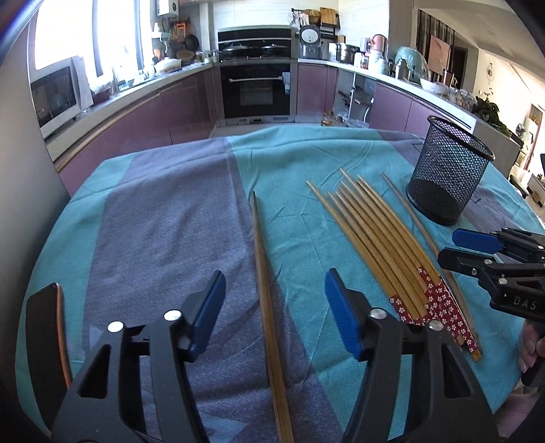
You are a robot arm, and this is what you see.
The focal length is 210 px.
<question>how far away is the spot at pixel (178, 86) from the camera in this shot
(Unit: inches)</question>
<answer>37.5</answer>
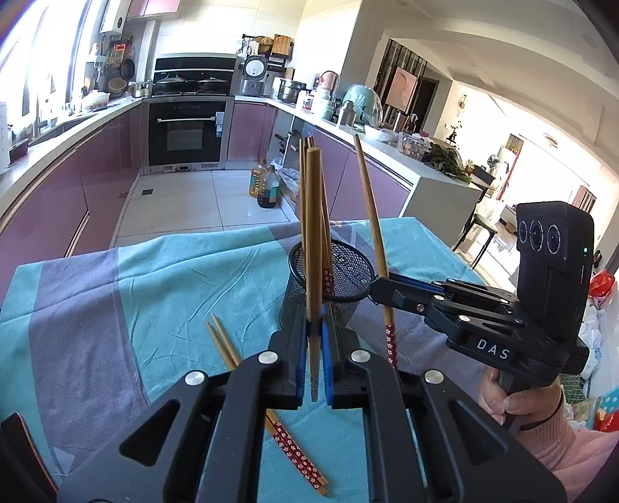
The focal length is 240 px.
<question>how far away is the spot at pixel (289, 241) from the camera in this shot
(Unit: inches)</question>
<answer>15.3</answer>
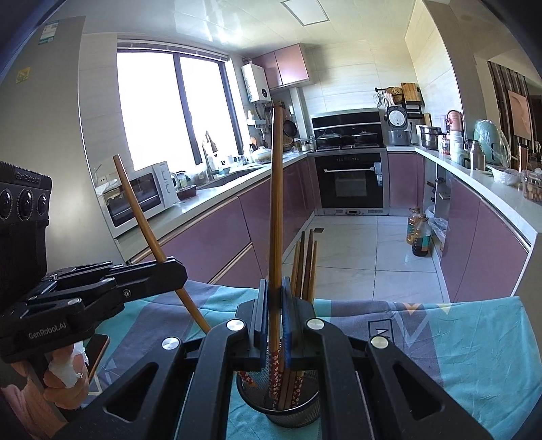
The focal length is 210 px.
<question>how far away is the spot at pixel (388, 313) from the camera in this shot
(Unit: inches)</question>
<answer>10.9</answer>
